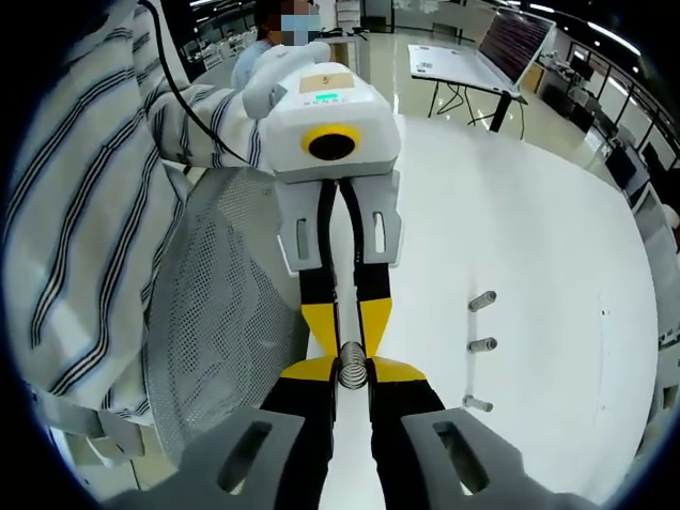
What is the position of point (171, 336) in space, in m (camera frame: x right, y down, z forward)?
(-0.161, 0.075, 0.161)

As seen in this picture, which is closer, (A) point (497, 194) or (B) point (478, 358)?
(B) point (478, 358)

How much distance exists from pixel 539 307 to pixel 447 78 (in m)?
0.488

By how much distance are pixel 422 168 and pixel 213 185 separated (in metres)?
0.354

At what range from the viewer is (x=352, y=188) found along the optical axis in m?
0.145

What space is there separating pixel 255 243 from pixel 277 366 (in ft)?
0.564

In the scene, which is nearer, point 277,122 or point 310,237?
point 277,122

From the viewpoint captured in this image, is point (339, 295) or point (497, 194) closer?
point (339, 295)

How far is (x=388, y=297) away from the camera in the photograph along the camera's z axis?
140 mm

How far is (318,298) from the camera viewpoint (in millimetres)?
141

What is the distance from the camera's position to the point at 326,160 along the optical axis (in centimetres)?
11.5

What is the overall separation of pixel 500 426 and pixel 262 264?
412 millimetres

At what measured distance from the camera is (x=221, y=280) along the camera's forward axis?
238mm

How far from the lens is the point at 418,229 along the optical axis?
0.331m

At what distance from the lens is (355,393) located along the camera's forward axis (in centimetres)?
24.0

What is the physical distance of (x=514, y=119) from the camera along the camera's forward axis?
1.740 meters

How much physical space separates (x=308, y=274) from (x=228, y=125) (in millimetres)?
175

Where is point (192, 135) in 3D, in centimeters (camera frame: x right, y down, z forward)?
(-16.1, -13.0, 18.3)

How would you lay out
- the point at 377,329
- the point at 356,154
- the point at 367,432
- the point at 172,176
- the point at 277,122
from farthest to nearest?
the point at 367,432 > the point at 172,176 > the point at 377,329 > the point at 356,154 > the point at 277,122

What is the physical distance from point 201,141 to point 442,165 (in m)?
0.406

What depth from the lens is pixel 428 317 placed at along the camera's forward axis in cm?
27.2

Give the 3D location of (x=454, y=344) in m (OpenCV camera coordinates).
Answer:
(0.149, 0.116, 0.251)

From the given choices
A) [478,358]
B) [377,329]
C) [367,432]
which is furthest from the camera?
[478,358]
